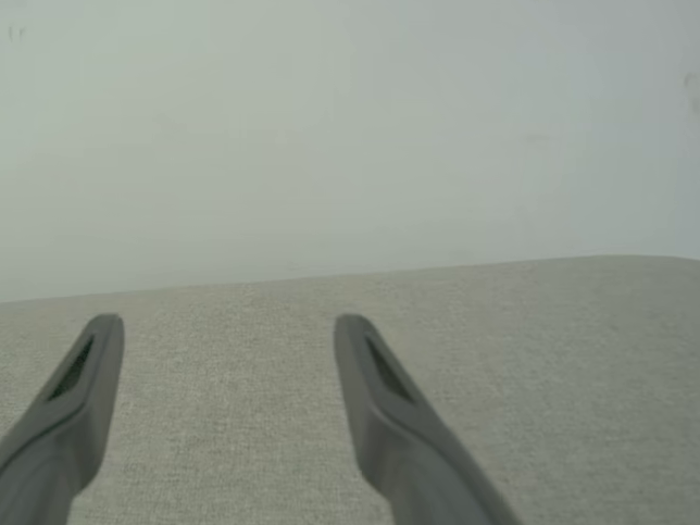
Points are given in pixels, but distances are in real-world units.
Say how far the point at (x=696, y=172) is from the point at (x=4, y=498). Tell me briefly.
=> My estimate is 75.3 centimeters.
Please give distance of the point at (x=269, y=430) from the point at (x=327, y=102). Tell me briefly.
=> 40.9 centimeters or so.
The point at (x=503, y=175) is how far from the camera? Tell me briefly.
=> The depth is 65.0 centimeters.
What is the distance between the point at (x=613, y=415) and the point at (x=82, y=309), measured point to point? Tell me briefly.
=> Around 39.9 centimeters, point to point.
Which is farther away in this picture, the point at (x=696, y=172) or the point at (x=269, y=430)? Tell me briefly.
=> The point at (x=696, y=172), I'd say.
what is distance of the point at (x=327, y=102) to the camera
Tell me briefly.
=> Its depth is about 59.7 centimeters.
